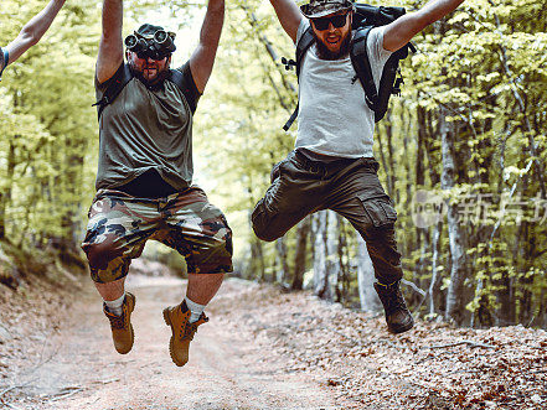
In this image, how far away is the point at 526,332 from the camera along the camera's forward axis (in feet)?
25.5

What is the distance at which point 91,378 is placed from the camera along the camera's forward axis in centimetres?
850

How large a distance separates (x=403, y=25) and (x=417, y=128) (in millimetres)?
12817

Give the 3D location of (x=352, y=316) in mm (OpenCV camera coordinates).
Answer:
(1428, 2055, 12000)

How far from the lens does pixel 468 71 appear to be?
11634 mm

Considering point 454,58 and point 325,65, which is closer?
point 325,65

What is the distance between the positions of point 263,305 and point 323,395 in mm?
10014

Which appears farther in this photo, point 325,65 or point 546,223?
point 546,223

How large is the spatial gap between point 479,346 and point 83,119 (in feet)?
47.8

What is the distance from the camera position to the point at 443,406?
5.62 meters

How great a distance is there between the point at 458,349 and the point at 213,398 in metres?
2.95

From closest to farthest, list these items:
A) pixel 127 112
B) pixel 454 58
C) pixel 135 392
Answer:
pixel 127 112, pixel 135 392, pixel 454 58

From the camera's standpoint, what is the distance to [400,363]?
25.3 ft

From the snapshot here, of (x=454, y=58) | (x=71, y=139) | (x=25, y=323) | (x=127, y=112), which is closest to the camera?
(x=127, y=112)

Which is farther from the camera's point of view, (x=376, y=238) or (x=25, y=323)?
(x=25, y=323)

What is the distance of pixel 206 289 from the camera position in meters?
5.20

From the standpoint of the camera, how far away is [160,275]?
1778 inches

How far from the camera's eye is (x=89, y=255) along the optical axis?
468cm

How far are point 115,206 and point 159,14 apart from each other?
10.3 meters

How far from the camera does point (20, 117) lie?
12.7 metres

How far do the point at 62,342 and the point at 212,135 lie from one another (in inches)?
353

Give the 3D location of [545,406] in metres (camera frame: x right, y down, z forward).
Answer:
(1.99, 1.50, 5.03)

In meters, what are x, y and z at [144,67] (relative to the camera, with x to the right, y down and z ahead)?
(-1.01, -1.07, 4.89)
